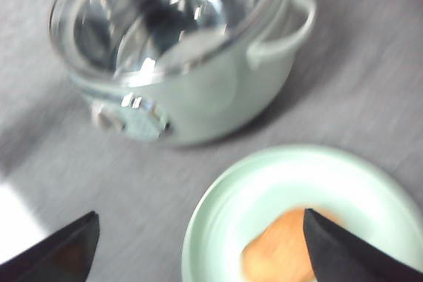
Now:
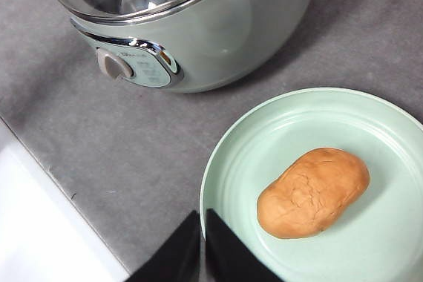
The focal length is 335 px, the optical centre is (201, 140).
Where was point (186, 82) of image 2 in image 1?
[174, 137]
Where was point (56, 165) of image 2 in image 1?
[39, 208]
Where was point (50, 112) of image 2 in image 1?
[38, 156]
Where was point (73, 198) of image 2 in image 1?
hidden
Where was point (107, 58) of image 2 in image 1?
[99, 114]
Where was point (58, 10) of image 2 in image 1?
[54, 57]
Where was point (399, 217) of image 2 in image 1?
hidden
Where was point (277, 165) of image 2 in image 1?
[259, 221]
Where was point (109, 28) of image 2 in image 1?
[103, 87]
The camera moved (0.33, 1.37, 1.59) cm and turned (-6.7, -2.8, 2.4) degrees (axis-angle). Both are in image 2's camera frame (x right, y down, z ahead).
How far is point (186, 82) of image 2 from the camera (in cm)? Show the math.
Match in image 1: (174, 137)
Lens distortion: small
Corrected for the turn = (174, 137) rotated by (6.7, 2.8, -2.4) degrees = (189, 98)
Parallax in y = 98 - 82 = 16 px
Pixels from centre = 98 - 140 = -42 px
Depth = (focal length * move down - pixels from centre * move ahead) / parallax = (335 * 1.37 - (-42) * 1.59) / 16 = (458.95 - (-66.78)) / 16 = 525.73 / 16 = 32.9 cm
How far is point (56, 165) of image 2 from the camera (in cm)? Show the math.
Match in image 1: (39, 208)
Lens distortion: small
Corrected for the turn = (39, 208) rotated by (6.7, 2.8, -2.4) degrees = (63, 173)
Parallax in y = 173 - 165 = 8 px, too small to triangulate
Estimated depth ~ 41.6 cm
